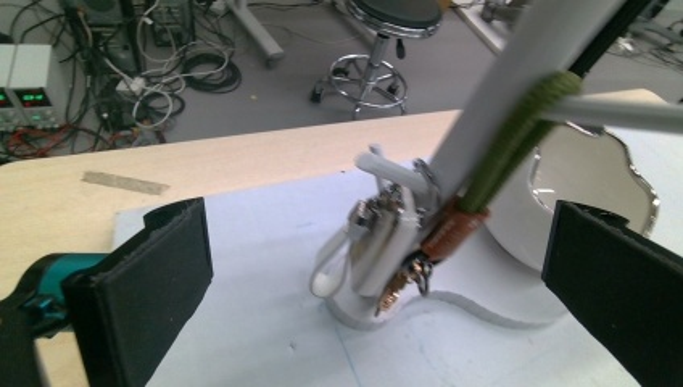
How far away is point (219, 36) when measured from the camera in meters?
1.55

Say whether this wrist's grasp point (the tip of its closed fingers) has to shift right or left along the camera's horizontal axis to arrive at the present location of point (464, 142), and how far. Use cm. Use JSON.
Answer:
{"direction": "right", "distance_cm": 3.9}

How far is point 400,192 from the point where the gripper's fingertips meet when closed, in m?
0.05

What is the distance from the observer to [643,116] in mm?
90

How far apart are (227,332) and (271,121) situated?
1.14 meters

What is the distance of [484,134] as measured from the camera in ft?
0.42

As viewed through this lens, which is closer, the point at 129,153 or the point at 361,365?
the point at 361,365

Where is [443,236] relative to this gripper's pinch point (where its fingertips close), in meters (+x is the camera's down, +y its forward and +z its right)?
(0.012, 0.050, 0.038)

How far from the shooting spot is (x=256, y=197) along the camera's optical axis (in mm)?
299

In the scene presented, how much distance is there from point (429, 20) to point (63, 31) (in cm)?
140.7

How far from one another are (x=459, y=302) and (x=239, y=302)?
0.17 metres

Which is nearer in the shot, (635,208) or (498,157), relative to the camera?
(498,157)

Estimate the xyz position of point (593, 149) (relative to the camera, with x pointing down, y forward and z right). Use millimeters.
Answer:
(-38, 295, 214)

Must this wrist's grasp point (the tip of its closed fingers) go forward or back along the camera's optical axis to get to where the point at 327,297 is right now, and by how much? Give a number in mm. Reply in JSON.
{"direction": "forward", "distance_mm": 138}

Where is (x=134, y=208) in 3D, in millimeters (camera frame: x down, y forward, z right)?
(12, 270, -161)

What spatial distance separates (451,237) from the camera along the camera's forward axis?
0.536ft

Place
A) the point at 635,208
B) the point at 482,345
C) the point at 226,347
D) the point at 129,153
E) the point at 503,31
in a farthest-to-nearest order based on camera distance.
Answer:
the point at 503,31 → the point at 129,153 → the point at 635,208 → the point at 482,345 → the point at 226,347

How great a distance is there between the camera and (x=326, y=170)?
14.27 inches

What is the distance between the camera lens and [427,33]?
108.1 cm

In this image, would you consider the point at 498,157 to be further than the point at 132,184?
No

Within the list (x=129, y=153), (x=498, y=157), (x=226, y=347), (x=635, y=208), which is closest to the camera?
(x=498, y=157)

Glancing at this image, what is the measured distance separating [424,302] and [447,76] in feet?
5.72

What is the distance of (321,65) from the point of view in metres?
1.59

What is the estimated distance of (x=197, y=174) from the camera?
1.057 feet

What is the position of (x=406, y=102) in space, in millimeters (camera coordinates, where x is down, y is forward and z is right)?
(-414, 1587, 294)

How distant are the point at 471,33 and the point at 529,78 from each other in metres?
2.43

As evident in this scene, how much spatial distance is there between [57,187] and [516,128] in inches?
13.23
